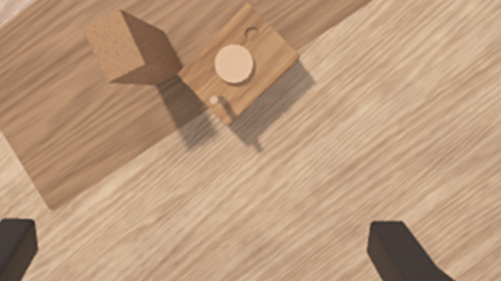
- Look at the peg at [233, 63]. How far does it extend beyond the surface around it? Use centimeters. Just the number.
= 1.0
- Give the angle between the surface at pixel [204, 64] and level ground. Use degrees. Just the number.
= 0
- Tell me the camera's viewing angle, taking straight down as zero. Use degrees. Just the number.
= 7
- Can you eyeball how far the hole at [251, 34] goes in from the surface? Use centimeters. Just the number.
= 0.5
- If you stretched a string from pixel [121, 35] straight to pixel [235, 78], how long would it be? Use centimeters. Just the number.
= 13.0
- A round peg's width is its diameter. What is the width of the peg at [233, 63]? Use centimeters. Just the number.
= 3.9
